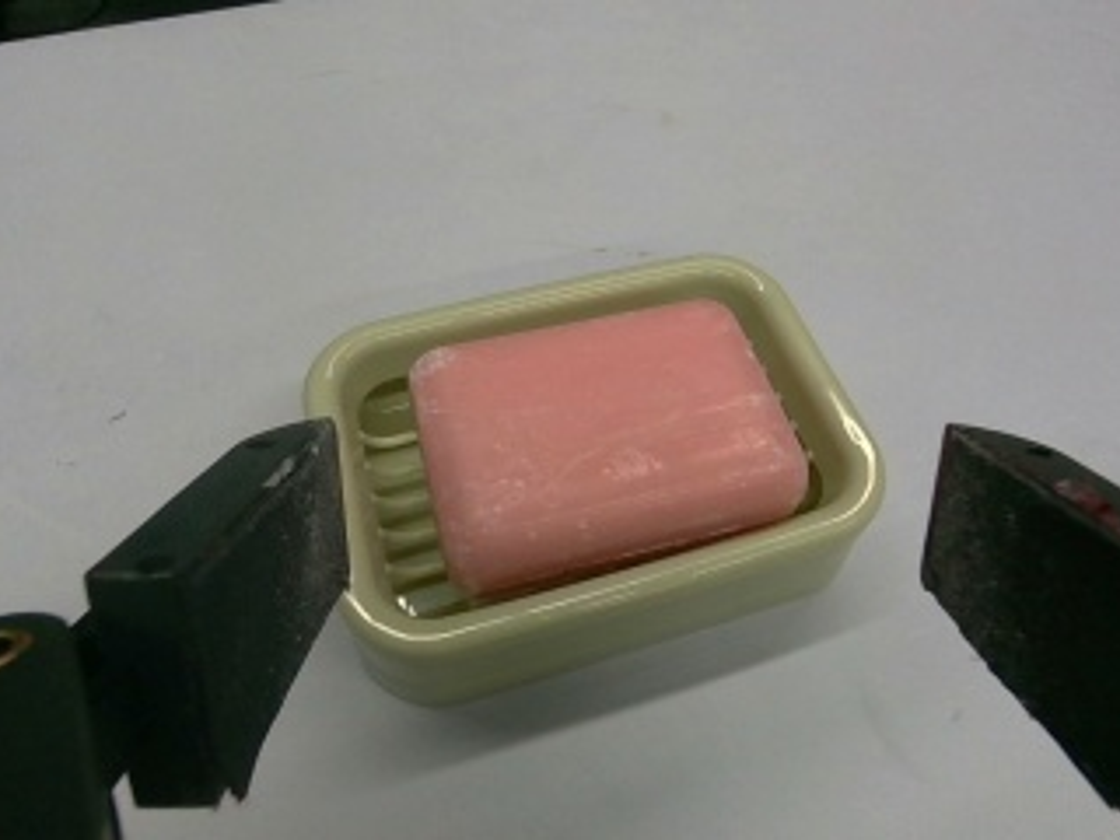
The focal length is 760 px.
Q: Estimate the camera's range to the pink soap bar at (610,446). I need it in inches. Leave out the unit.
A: 6.0
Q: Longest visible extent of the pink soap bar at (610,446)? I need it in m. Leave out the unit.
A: 0.073
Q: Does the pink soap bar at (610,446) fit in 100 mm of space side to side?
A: yes
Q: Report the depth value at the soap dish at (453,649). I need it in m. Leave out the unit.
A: 0.145
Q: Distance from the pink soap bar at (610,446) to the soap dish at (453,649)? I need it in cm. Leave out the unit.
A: 5.0
